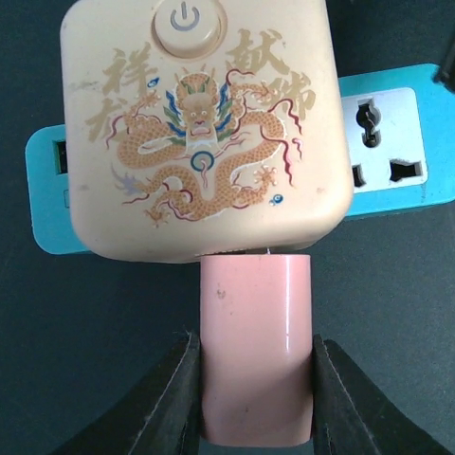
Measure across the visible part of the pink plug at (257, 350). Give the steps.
True span ~ 2.3 cm
Opposite edges: (202, 351), (311, 350)
Apparent span = sqrt((311 - 202)**2 + (351 - 350)**2) = 109 px
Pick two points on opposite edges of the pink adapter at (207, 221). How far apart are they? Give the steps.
True span ~ 4.9 cm
Opposite edges: (74, 228), (344, 214)
Apparent span = sqrt((344 - 74)**2 + (228 - 214)**2) = 270 px
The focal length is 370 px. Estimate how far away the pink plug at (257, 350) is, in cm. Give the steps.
Distance from the camera = focal length * true span / apparent span = 370 * 2.3 / 109 = 7.8 cm
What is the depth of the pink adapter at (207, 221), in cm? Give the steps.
Distance from the camera = focal length * true span / apparent span = 370 * 4.9 / 270 = 6.7 cm
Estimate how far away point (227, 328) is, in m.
0.076
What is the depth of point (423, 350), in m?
0.138
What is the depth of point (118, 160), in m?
0.067
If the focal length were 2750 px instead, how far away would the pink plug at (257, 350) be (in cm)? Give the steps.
Distance from the camera = focal length * true span / apparent span = 2750 * 2.3 / 109 = 58.0 cm
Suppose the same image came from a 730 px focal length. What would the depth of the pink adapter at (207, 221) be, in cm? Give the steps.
Distance from the camera = focal length * true span / apparent span = 730 * 4.9 / 270 = 13.2 cm
